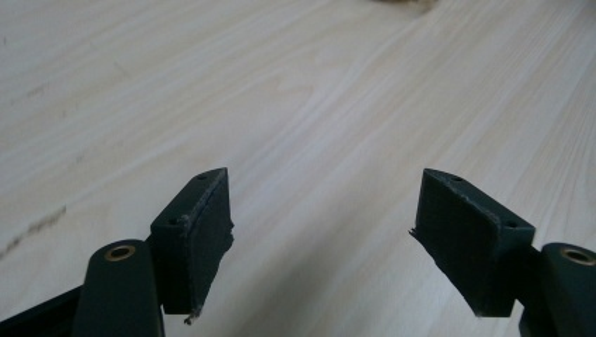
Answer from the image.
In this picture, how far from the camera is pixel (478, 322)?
0.138 metres
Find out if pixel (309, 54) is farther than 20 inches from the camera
no
